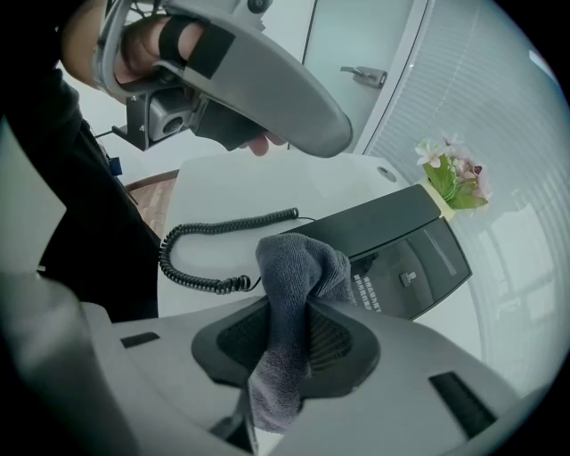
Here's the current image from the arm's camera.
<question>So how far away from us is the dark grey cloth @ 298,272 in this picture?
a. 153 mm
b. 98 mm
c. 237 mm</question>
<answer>b</answer>
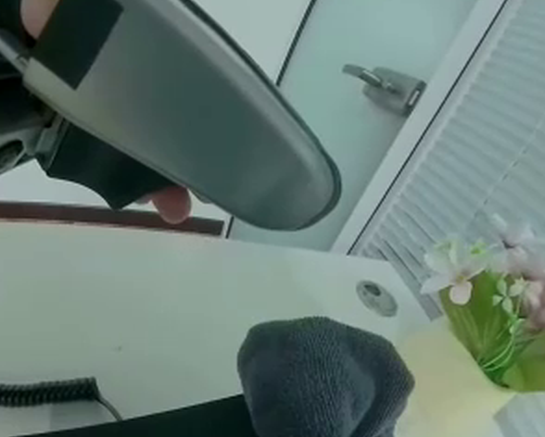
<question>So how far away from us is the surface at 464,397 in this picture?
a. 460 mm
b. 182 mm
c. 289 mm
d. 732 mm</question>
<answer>b</answer>
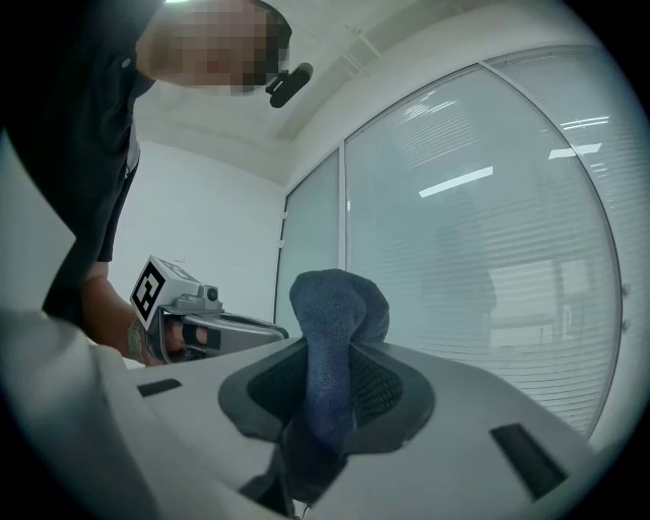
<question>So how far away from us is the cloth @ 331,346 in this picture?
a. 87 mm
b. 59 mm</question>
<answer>a</answer>
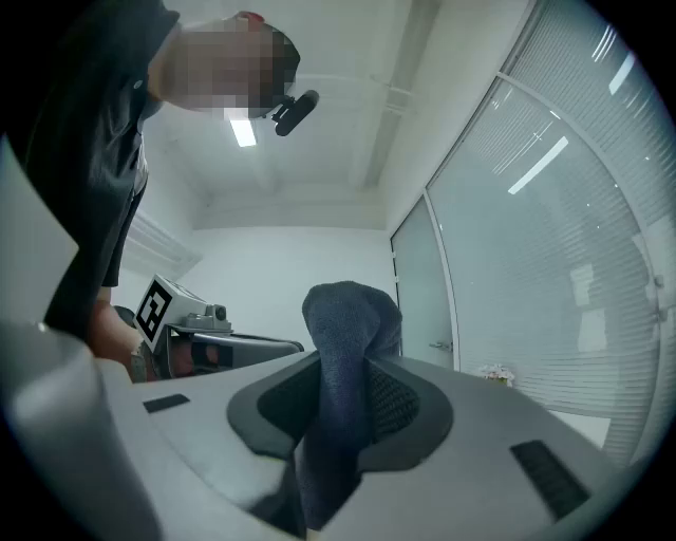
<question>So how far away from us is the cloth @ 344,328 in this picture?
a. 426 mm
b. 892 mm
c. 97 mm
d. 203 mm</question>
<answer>c</answer>
